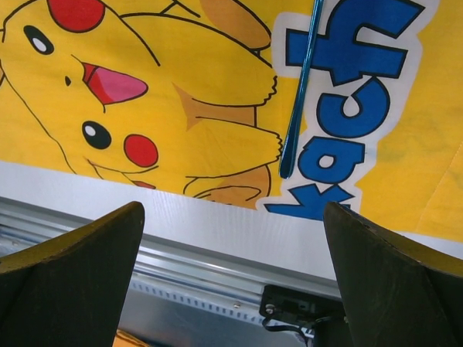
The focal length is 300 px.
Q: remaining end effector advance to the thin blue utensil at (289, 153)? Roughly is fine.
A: 3 in.
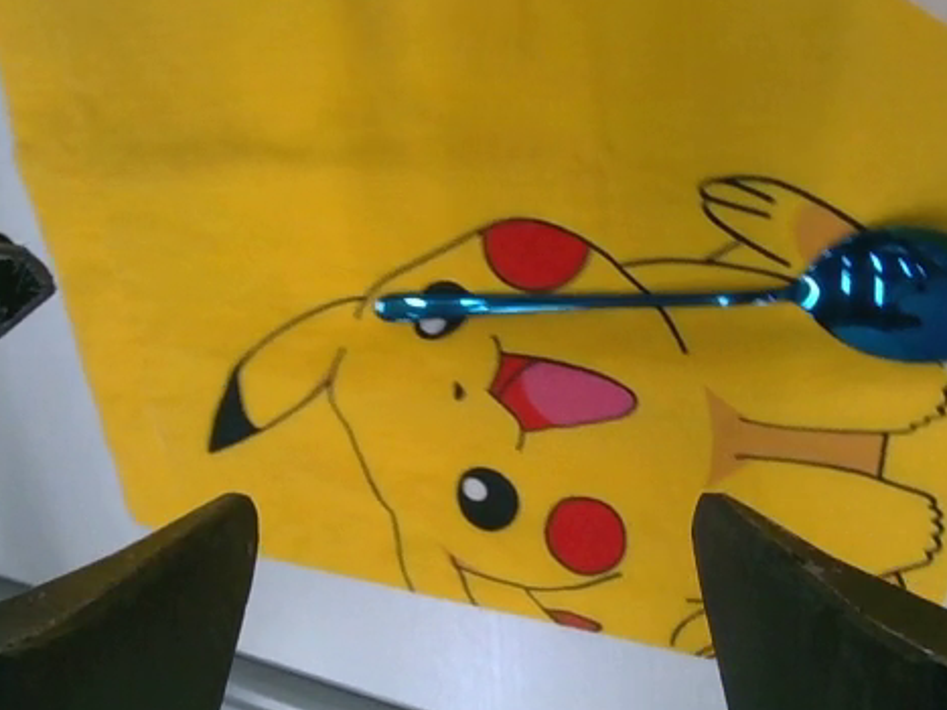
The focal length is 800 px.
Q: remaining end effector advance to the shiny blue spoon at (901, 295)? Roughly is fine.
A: 3 in.
